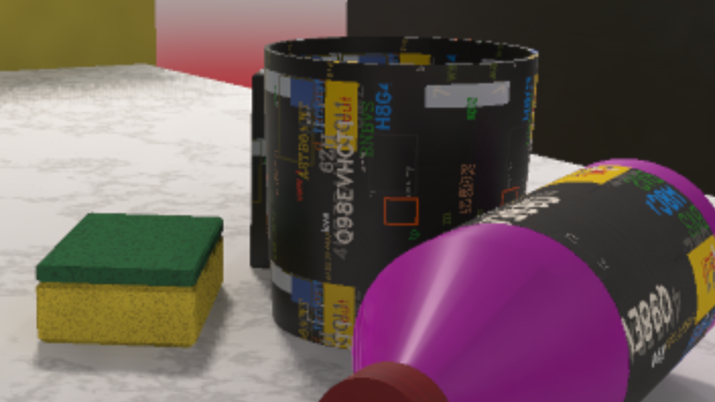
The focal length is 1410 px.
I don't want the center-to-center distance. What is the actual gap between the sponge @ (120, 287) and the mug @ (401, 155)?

2.1 centimeters

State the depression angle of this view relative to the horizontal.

12°

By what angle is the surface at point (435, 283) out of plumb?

58°

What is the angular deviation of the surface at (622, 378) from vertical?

0°

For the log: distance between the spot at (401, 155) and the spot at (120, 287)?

10.5 centimeters

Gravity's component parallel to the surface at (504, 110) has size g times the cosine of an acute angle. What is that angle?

2°

